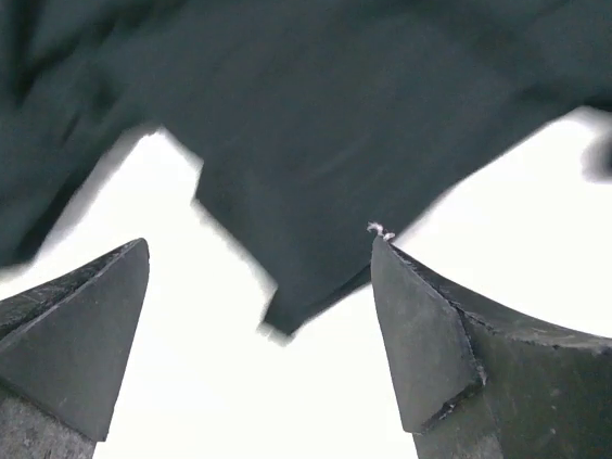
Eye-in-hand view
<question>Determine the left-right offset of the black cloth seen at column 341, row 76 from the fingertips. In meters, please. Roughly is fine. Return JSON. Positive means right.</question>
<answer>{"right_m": 0.05}</answer>
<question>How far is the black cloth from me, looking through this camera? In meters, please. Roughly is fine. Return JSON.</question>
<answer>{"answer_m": 0.28}</answer>
